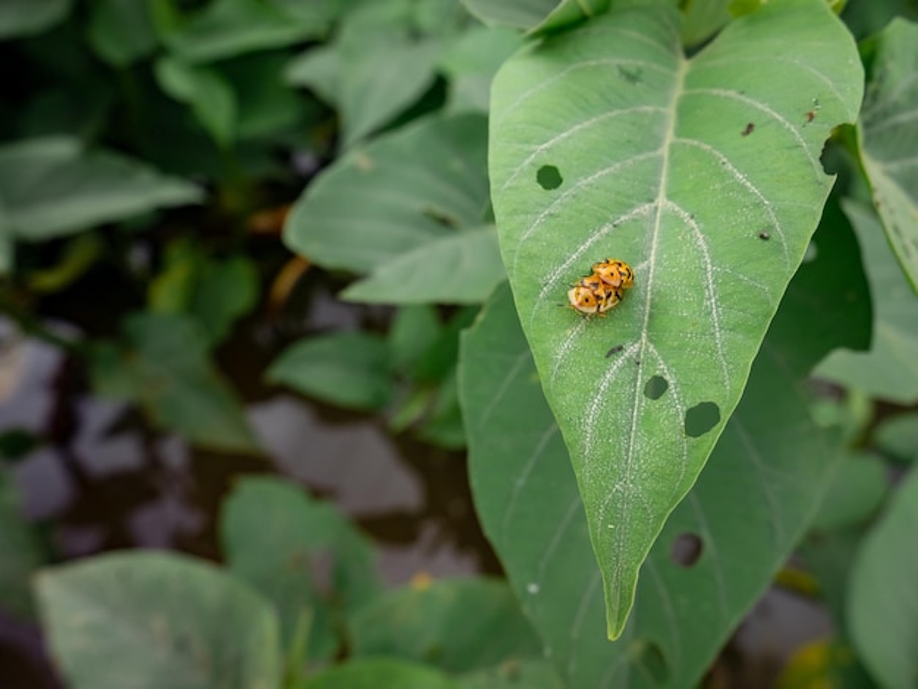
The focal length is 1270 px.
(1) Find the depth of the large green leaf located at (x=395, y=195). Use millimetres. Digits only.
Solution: 302
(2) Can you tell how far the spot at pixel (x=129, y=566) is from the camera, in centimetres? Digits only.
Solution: 33.8
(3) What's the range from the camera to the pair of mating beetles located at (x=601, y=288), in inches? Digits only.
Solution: 7.4
